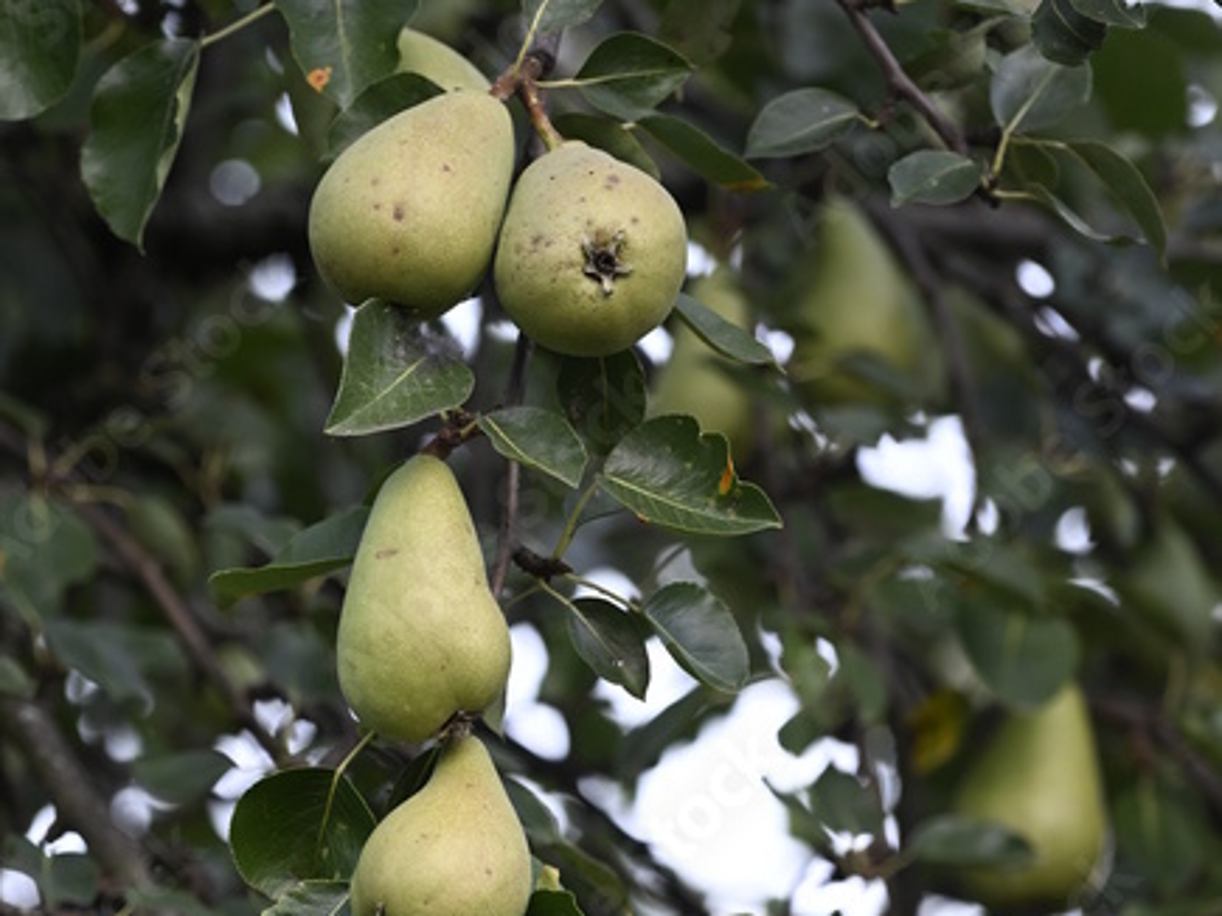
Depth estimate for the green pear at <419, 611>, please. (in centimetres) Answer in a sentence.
The depth of the green pear at <419, 611> is 115.3 centimetres.

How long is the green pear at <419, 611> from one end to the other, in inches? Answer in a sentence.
The span of the green pear at <419, 611> along its longest direction is 3.1 inches.

